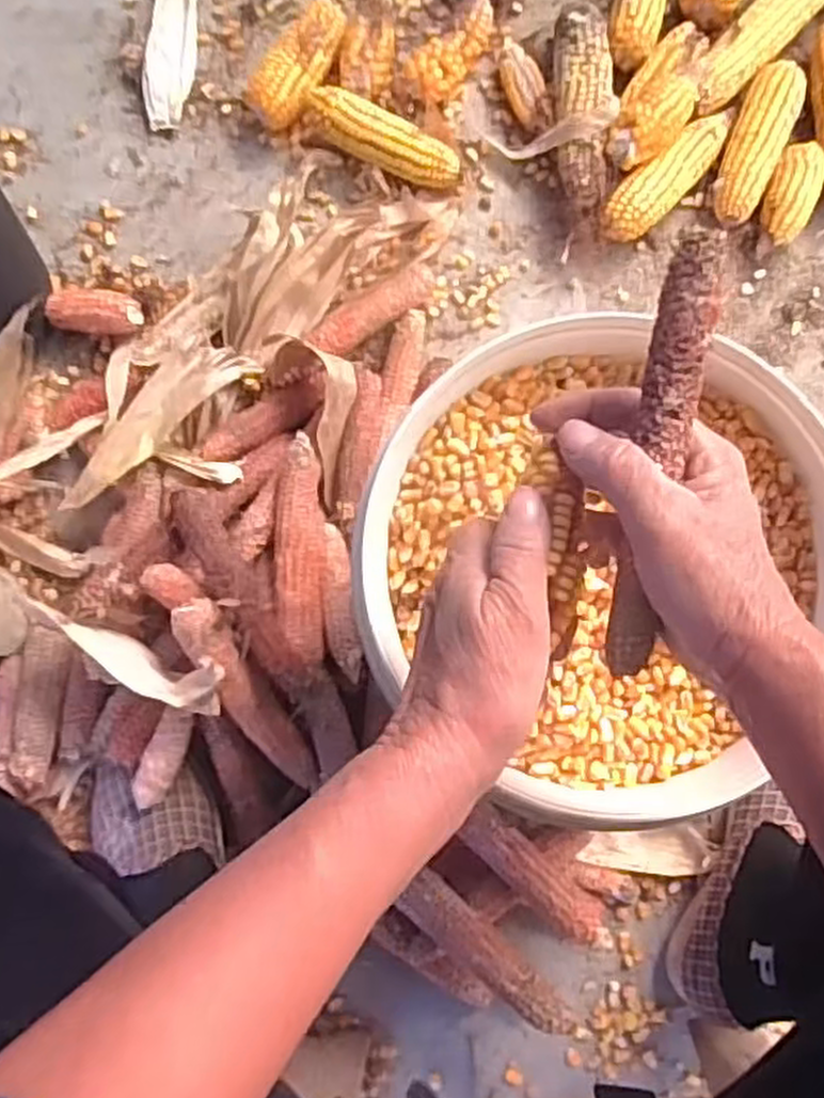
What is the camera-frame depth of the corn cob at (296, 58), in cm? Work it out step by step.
Edge pixels: (337, 3), (258, 120)
Actual size parallel to the image plane ~ 11.6 cm
Apparent size = sqrt((337 - 258)**2 + (120 - 3)**2) = 141 px
Focal length ~ 840 px
Depth = focal length * actual size / apparent size = 840 * 11.6 / 141 = 69.1 cm
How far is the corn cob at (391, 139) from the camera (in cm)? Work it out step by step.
Edge pixels: (307, 102), (461, 180)
Actual size parallel to the image plane ~ 14.0 cm
Apparent size = sqrt((461 - 307)**2 + (180 - 102)**2) = 173 px
Depth = focal length * actual size / apparent size = 840 * 14.0 / 173 = 68.0 cm
